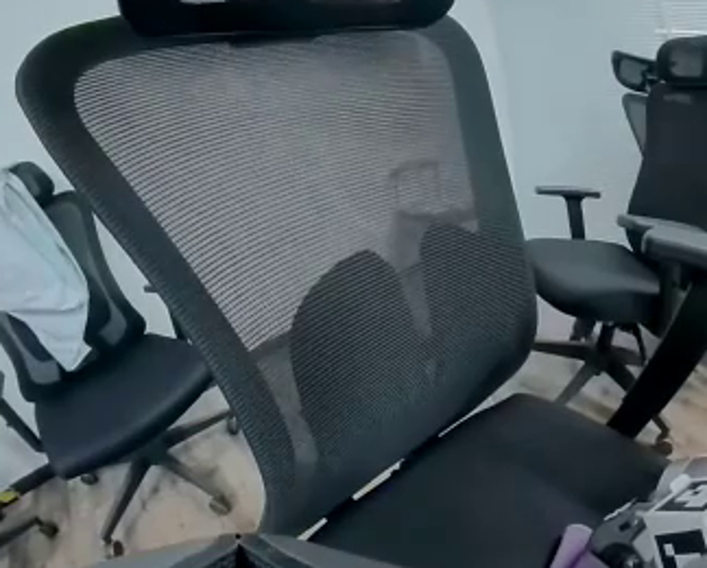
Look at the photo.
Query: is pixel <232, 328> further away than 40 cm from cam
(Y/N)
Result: N.
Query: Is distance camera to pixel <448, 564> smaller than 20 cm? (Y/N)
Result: N.
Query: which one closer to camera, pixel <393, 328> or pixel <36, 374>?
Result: pixel <393, 328>
